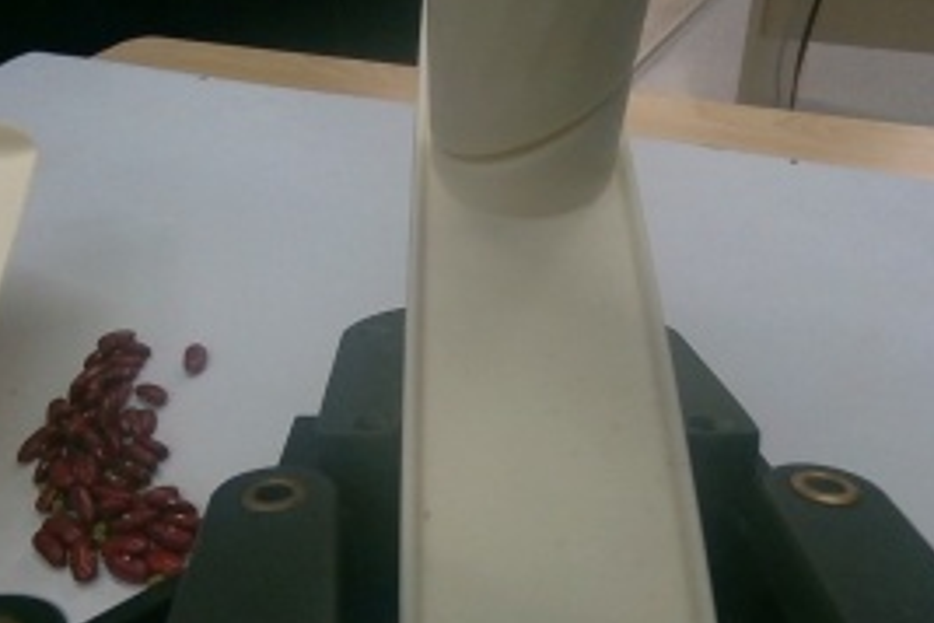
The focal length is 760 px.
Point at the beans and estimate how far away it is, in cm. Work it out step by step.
Location: (110, 460)
Endpoints: (35, 483), (167, 448)
Apparent span = sqrt((167 - 35)^2 + (483 - 448)^2) = 137 px
Actual span: about 4.6 cm
Depth = focal length * actual span / apparent span = 760 * 4.6 / 137 = 25.5 cm
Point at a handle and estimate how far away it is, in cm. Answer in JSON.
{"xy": [550, 488], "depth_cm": 7.4}
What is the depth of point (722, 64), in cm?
214.8
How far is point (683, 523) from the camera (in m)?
0.07
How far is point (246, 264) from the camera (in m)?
0.35
